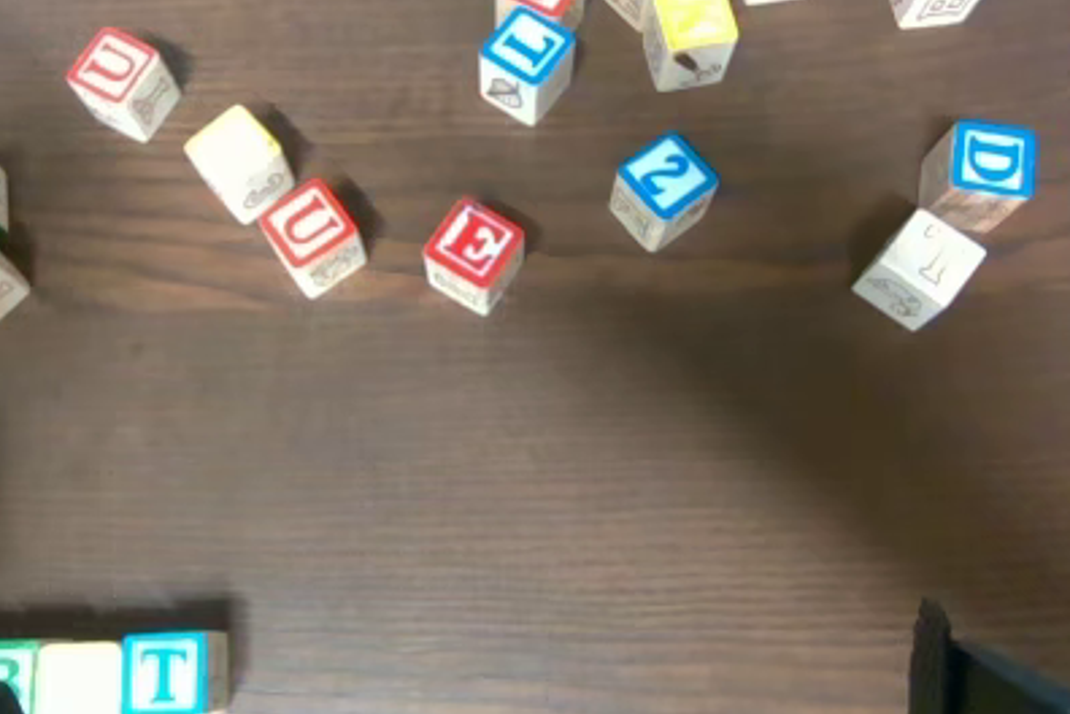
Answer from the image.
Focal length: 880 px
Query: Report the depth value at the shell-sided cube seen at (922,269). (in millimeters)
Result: 333 mm
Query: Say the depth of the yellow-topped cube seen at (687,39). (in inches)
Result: 14.2 in
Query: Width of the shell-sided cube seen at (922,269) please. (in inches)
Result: 1.2 in
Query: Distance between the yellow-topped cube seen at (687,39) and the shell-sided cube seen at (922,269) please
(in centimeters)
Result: 13.3 cm
